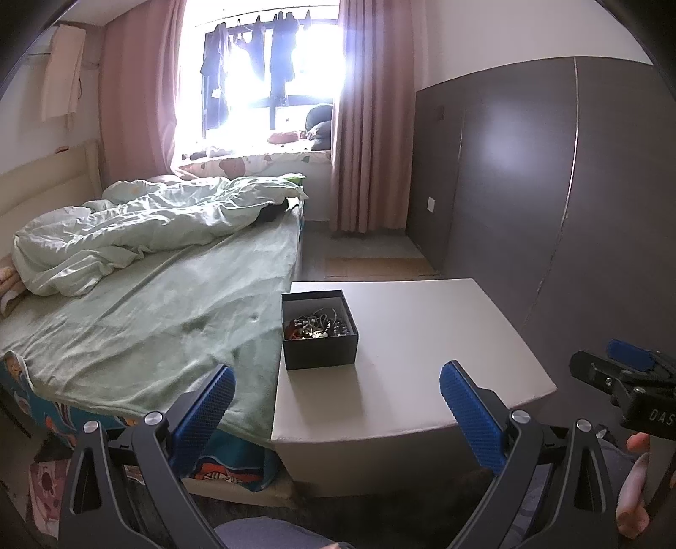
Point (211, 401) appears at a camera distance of 8.4 cm.
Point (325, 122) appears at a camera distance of 171.3 cm.
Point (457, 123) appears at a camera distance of 107.8 cm.
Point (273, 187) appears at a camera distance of 96.2 cm.
